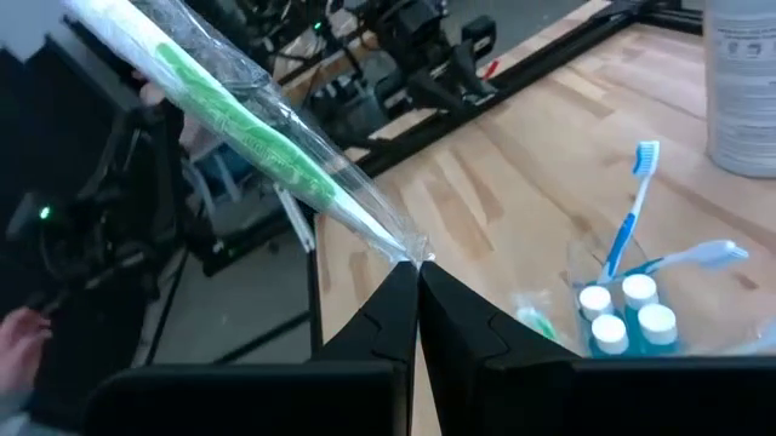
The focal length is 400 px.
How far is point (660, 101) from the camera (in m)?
0.559
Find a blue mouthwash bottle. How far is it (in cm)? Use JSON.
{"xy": [639, 286], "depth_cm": 30.2}
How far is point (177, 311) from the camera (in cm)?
252.6
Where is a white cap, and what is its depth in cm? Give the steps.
Position in the image: (656, 315)
Opposite edges: (657, 304), (657, 344)
Size in pixels = 344 - 304 = 40 px
Physical size ≈ 2.8 cm
Depth = focal length · physical size / size in pixels = 400 · 2.8 / 40 = 28.0 cm
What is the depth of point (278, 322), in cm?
195.1
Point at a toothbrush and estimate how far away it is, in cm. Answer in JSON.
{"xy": [648, 150], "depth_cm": 32.7}
